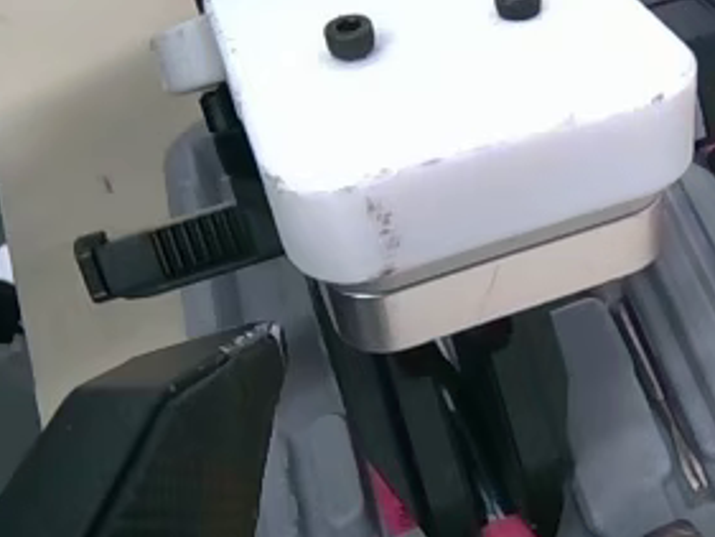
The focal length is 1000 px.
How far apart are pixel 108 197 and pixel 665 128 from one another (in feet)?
0.802

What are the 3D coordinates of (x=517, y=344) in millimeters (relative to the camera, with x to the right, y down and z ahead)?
(30, 14, 184)

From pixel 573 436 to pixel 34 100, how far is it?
0.228 meters

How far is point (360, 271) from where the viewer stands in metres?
0.107

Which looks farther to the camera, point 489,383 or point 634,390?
point 634,390

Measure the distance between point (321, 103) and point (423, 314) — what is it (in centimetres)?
2.6

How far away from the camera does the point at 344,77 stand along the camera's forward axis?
0.371 feet

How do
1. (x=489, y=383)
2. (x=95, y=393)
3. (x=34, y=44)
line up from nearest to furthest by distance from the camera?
1. (x=95, y=393)
2. (x=489, y=383)
3. (x=34, y=44)

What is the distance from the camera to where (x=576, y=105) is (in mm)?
102

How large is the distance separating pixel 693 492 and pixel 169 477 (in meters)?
0.156

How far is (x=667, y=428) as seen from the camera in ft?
0.694

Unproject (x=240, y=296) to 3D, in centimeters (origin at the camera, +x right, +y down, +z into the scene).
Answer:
(-3.0, 0.7, 27.6)

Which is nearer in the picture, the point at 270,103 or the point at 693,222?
the point at 270,103

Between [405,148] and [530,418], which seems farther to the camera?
[530,418]

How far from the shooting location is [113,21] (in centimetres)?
36.7

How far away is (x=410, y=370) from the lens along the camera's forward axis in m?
0.182

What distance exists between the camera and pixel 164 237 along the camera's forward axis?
0.618 ft

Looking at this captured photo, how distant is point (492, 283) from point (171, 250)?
0.087 meters

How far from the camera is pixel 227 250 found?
7.42 inches

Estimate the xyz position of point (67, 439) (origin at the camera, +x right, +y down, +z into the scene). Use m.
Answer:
(-0.020, 0.012, 0.074)

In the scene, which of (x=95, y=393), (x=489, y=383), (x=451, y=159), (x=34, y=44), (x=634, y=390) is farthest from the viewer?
(x=34, y=44)

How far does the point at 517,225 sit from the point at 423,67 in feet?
0.068

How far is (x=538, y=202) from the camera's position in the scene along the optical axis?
0.107 m
